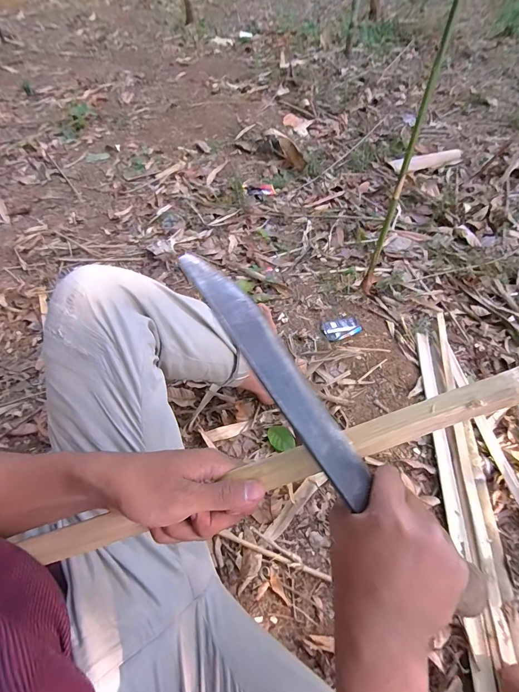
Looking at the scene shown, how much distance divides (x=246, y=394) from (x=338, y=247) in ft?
2.03

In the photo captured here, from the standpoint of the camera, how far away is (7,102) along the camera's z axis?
1.74 m

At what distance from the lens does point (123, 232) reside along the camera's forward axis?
108.7cm

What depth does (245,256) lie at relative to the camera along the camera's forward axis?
40.77 inches

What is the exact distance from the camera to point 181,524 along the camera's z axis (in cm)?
27.4

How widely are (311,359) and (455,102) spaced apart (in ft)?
6.69

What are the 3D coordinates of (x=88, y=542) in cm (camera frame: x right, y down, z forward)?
(-14.9, 17.1, 29.6)

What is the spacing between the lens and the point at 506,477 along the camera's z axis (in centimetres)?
67.0

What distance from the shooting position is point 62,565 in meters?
0.33

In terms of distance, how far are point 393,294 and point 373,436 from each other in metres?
0.80

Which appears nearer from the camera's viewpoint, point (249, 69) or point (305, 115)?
point (305, 115)

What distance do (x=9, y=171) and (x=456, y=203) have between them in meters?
1.70

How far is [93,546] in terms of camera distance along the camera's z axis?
0.30 meters

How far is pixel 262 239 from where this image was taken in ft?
3.60

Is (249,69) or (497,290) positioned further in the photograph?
(249,69)

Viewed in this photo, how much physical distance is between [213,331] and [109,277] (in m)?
0.19

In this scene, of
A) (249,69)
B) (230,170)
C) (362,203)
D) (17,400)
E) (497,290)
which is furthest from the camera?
(249,69)

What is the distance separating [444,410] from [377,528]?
97 millimetres

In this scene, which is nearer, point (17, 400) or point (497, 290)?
point (17, 400)

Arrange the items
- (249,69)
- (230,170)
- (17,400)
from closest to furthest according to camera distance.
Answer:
(17,400)
(230,170)
(249,69)

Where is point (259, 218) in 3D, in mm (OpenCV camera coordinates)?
(1, -442, 1175)

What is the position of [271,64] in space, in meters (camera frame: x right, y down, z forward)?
(0.073, -1.705, 2.060)

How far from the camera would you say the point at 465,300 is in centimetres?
98.9
